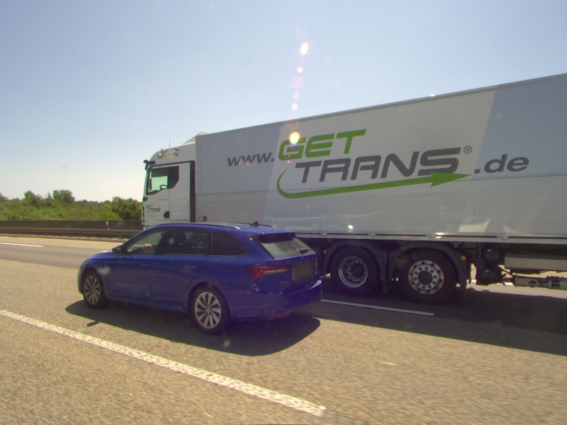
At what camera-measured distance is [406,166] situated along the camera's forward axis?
6419 mm

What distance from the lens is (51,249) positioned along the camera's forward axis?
56.8 ft

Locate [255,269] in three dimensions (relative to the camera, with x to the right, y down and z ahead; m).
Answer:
(-0.35, 0.68, 4.29)

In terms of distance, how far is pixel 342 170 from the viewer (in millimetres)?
7036

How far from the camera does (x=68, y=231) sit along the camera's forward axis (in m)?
27.5

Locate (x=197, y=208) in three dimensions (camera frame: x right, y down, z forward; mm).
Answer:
(-2242, -90, 8996)

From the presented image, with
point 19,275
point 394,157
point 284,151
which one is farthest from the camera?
point 19,275

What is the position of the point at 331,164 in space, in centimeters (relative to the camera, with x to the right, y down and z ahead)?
(98, -95, 718)

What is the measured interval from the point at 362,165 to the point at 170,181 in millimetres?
5390

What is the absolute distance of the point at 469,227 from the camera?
6.06 m

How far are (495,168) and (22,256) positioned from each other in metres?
16.6

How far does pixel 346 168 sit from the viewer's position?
7.02 meters

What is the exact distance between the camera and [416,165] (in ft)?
20.8

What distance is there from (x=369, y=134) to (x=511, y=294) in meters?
4.40

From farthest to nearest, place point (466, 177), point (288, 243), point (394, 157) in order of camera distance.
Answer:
point (394, 157) → point (466, 177) → point (288, 243)

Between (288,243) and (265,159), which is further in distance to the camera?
(265,159)

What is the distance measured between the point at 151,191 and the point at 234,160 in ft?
10.0

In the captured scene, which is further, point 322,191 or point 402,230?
point 322,191

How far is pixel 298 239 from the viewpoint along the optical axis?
16.3 ft

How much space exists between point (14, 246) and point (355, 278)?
20.5m

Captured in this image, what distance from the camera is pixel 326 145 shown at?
7247 mm

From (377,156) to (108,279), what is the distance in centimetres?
528

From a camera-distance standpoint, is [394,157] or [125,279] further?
[394,157]
